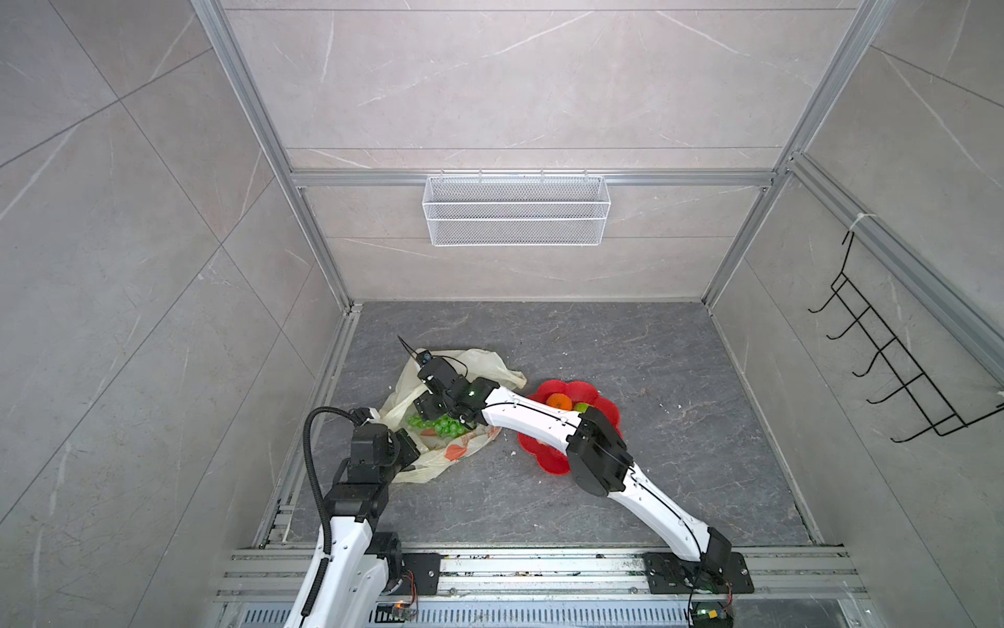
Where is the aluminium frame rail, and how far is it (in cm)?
(352, 310), 123.9 cm
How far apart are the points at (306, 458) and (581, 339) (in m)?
0.784
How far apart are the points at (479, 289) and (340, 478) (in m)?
0.737
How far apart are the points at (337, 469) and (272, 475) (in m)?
0.416
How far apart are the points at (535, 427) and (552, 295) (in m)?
0.682
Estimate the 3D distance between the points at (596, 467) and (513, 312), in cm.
68.2
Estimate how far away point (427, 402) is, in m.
0.845
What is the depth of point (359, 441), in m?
0.614
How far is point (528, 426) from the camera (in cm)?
65.3
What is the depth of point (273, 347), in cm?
89.8
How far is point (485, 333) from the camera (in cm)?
115.1
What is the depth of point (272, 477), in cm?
90.6
